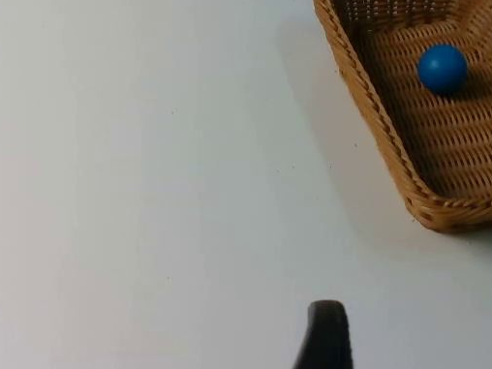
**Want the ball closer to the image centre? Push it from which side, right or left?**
right

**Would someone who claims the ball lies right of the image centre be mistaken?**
no

